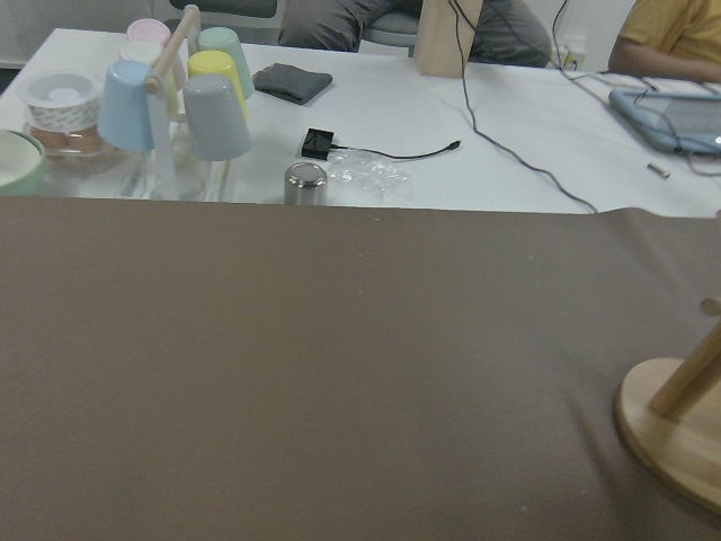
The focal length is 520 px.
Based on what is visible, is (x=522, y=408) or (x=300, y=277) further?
(x=300, y=277)

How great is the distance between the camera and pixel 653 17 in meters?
1.425

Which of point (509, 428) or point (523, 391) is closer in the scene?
point (509, 428)

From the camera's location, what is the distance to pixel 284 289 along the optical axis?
0.470m

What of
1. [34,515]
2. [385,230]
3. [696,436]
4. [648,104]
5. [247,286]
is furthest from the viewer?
[648,104]

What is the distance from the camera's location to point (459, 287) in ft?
1.632

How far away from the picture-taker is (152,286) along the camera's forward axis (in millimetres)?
451

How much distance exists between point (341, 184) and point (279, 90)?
296 millimetres

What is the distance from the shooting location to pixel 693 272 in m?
0.556

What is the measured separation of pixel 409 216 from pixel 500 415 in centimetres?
24.4

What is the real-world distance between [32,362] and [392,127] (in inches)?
27.79

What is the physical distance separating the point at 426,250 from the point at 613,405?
218 millimetres

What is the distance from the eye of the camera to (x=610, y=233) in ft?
1.922

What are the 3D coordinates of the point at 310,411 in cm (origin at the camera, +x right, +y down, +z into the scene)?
(-3.7, 10.1, 38.4)

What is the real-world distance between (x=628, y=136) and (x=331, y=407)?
90.5cm

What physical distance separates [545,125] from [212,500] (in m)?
0.919

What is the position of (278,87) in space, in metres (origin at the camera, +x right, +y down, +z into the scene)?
(-0.152, -0.345, 0.970)

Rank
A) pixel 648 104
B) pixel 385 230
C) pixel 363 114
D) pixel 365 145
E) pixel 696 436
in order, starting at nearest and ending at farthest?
pixel 696 436 → pixel 385 230 → pixel 365 145 → pixel 363 114 → pixel 648 104

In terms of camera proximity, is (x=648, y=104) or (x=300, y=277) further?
(x=648, y=104)

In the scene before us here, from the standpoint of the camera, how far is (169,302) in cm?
44.1

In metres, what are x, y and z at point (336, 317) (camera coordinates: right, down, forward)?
(-0.021, 0.038, 0.453)

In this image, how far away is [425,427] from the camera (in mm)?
386

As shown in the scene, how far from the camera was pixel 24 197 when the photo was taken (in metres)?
0.517
